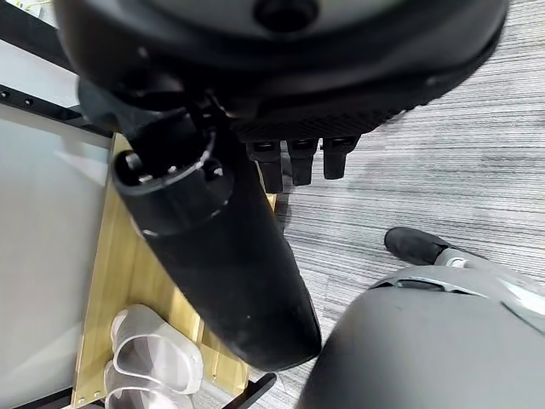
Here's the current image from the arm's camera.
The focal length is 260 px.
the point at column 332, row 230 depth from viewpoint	0.651 m.
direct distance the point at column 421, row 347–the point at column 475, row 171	0.582 m.
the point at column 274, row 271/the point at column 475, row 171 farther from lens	The point at column 475, row 171.
